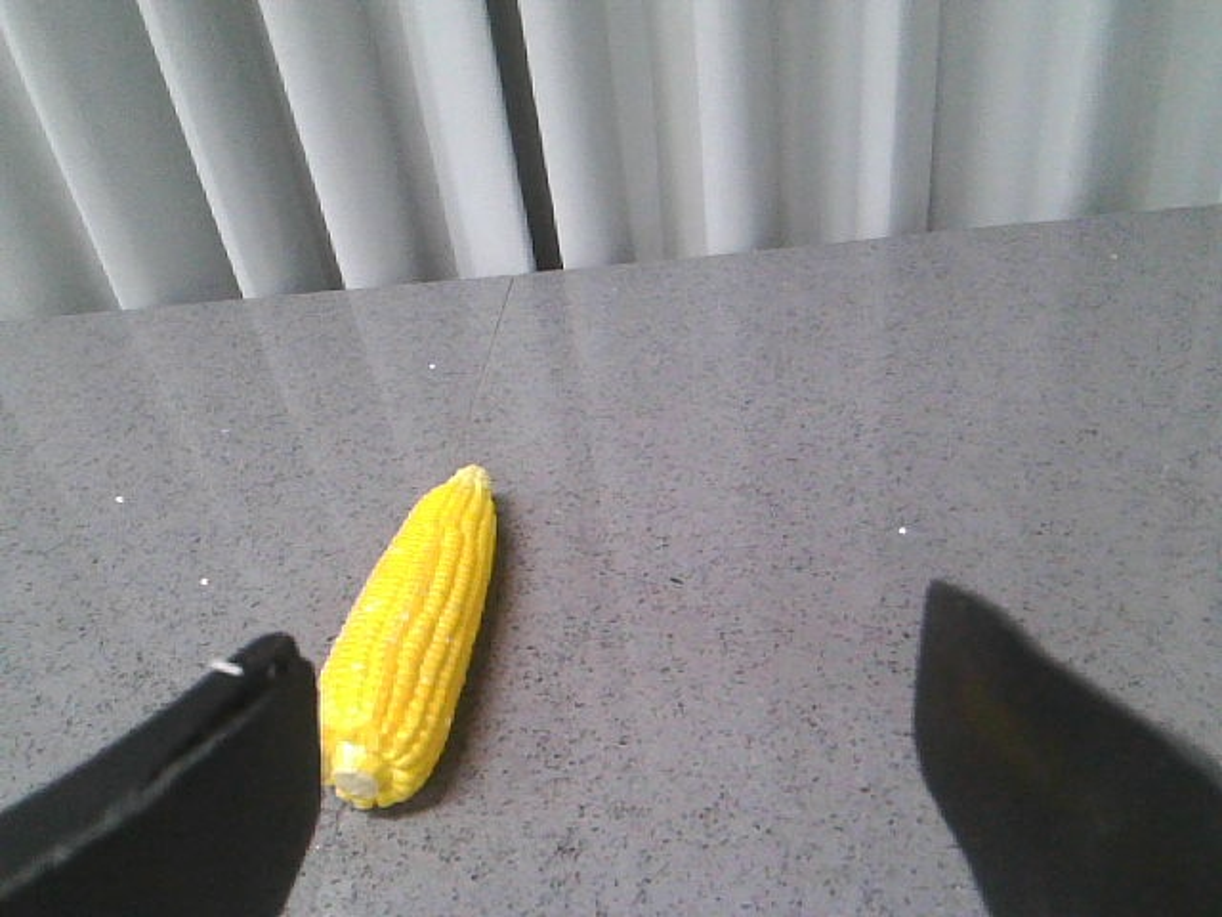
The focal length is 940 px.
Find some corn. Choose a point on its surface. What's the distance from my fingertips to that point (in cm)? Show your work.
Where the fingertips would meet: at (629, 694), depth ~ 11.7 cm
Corn: at (392, 677), depth ~ 33.3 cm
Forward = object depth - fingertip depth = 33.3 - 11.7 = 21.6 cm
Right of the fingertips ~ -7.8 cm
Down from the fingertips ~ 5.3 cm
Distance = sqrt(forward**2 + right**2 + down**2) = sqrt(21.6**2 + (-7.8)**2 + 5.3**2) = 23.6 cm
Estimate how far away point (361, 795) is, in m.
0.325
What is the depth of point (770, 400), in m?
0.537
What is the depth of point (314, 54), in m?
0.673
